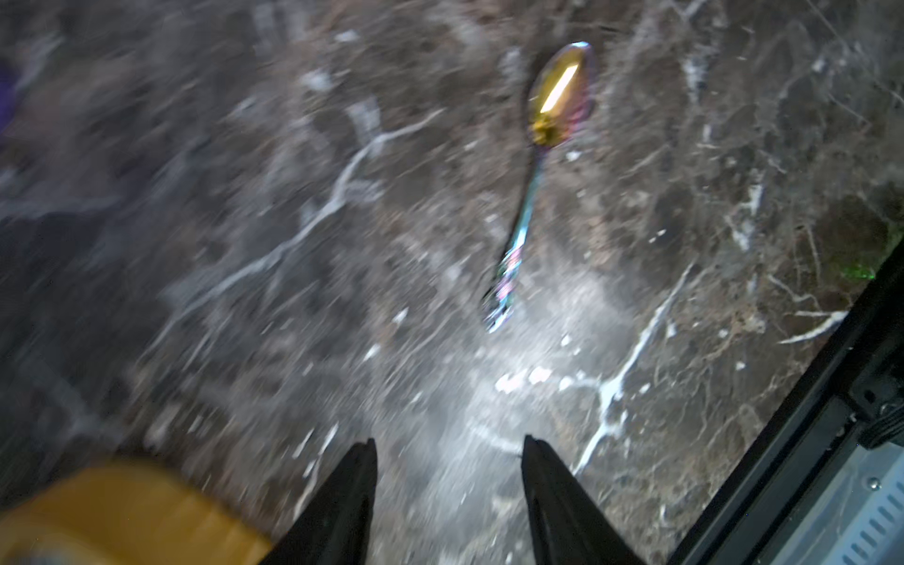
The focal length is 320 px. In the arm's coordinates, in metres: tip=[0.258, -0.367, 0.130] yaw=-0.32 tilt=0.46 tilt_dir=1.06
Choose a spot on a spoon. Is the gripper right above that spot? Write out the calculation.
Spoon: at (560, 102)
Spot straight below the gripper: (429, 355)
Error right in the picture ~ 0.082 m
Error up in the picture ~ 0.147 m
Picture right, in the arm's axes = (cos(yaw), sin(yaw)) = (cos(-0.32), sin(-0.32)) = (0.949, -0.315)
Picture up, in the arm's axes = (-sin(yaw), cos(yaw)) = (0.315, 0.949)
Move = error right * picture right + error up * picture up = 0.082 * (0.949, -0.315) + 0.147 * (0.315, 0.949) = (0.124, 0.114) m
Goal = tip + move = (0.258, -0.367) + (0.124, 0.114) = (0.382, -0.253) m
Length of the move = sqrt(0.124**2 + 0.114**2) = 0.168 m
Lined up (within 0.02 m)? 0.168 >= 0.02, so no
